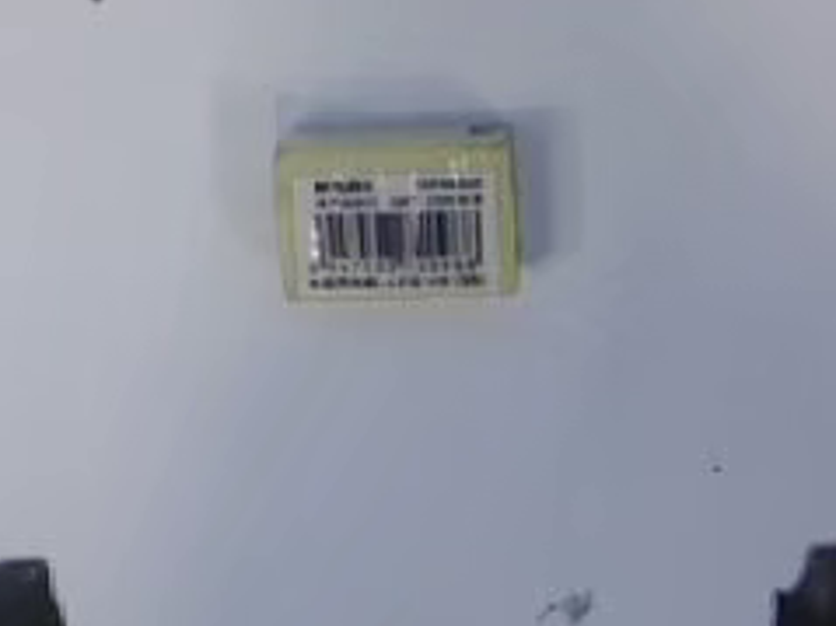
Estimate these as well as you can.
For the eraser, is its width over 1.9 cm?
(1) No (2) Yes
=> 2
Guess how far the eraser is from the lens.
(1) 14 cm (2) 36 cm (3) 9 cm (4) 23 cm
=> 4
